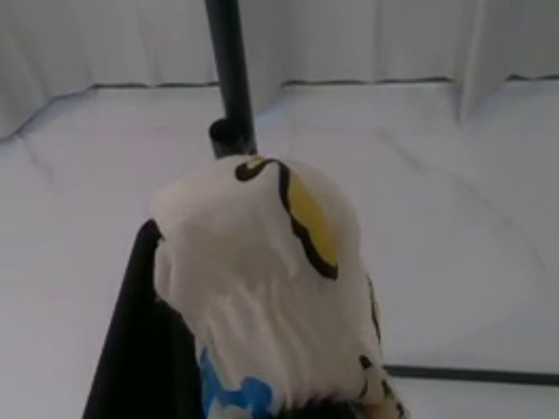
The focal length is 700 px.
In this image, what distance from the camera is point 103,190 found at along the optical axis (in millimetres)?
1407

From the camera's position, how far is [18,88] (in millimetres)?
1443

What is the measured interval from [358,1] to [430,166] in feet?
1.104

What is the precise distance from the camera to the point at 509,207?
134.7cm

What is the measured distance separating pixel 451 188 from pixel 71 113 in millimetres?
808

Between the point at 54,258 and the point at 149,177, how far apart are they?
0.842ft

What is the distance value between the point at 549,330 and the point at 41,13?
3.552 ft

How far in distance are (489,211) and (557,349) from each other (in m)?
0.268

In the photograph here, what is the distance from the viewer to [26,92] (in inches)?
57.85

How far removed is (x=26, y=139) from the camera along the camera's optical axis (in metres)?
1.489

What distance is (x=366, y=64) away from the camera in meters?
1.459

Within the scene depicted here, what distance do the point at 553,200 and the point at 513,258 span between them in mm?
137

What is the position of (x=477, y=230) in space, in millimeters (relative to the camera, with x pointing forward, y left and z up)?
(1325, -339, -40)

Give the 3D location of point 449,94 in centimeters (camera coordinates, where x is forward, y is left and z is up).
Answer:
(148.1, -32.4, 22.4)

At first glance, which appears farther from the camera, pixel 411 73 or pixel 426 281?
pixel 411 73

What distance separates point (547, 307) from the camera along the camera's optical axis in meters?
1.245

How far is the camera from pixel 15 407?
3.844ft

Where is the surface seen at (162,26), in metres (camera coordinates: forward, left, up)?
(1.382, 0.234, 0.364)

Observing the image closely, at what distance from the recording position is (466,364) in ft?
3.926

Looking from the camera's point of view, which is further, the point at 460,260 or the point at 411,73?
the point at 411,73
